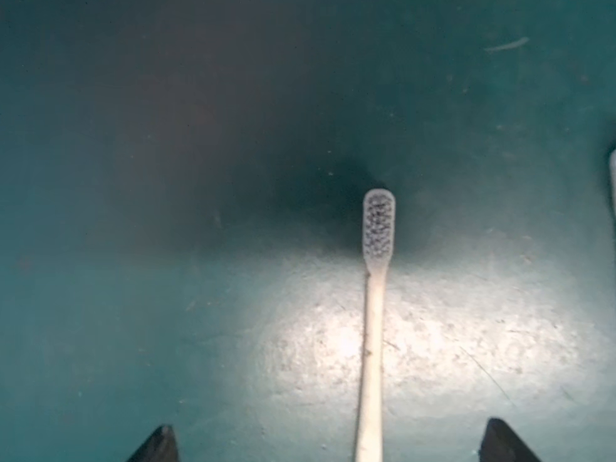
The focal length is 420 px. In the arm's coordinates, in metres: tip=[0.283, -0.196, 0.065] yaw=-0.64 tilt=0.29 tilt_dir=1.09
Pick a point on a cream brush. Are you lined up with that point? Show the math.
Cream brush: at (375, 336)
Spot straight below the gripper: (334, 314)
Gap right in the picture ≈ 0.014 m
Gap up in the picture ≈ -0.006 m
Picture right, in the arm's axes = (cos(yaw), sin(yaw)) = (cos(-0.64), sin(-0.64)) = (0.802, -0.597)
Picture up, in the arm's axes = (-sin(yaw), cos(yaw)) = (0.597, 0.802)
Move = gap right × picture right + gap up × picture up = 0.014 × (0.802, -0.597) + (-0.006) × (0.597, 0.802) = (0.008, -0.013) m
New position = tip + move = (0.283, -0.196) + (0.008, -0.013) = (0.291, -0.209) m
Distance to move = √(0.008² + (-0.013)²) = 0.015 m
Lined up (within 0.02 m)? 0.015 < 0.02, so yes
